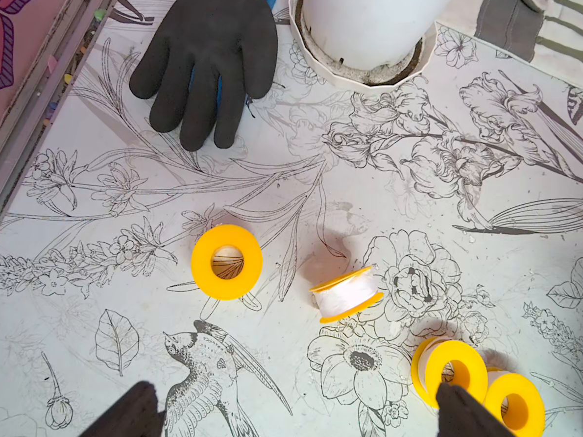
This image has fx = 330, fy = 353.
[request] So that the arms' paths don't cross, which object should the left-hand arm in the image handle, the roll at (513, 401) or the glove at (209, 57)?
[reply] the glove
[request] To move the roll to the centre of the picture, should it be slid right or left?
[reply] left
